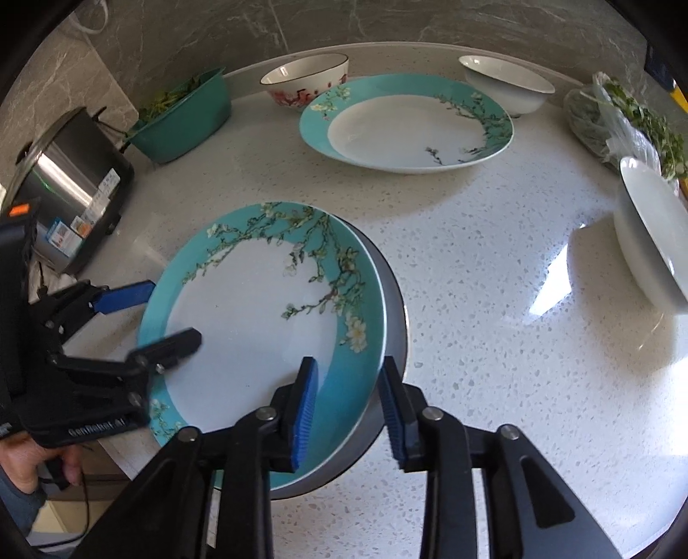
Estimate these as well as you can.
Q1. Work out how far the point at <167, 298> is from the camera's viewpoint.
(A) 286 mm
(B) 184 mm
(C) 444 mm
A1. B

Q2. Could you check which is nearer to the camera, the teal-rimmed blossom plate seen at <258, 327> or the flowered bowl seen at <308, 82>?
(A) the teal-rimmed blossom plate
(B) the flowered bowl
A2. A

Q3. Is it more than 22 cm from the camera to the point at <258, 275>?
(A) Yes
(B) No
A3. B

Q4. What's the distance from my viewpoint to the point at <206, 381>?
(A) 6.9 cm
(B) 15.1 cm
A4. B

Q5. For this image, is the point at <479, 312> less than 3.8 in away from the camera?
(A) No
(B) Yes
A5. A

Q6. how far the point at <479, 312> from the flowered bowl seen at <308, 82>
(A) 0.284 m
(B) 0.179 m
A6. A

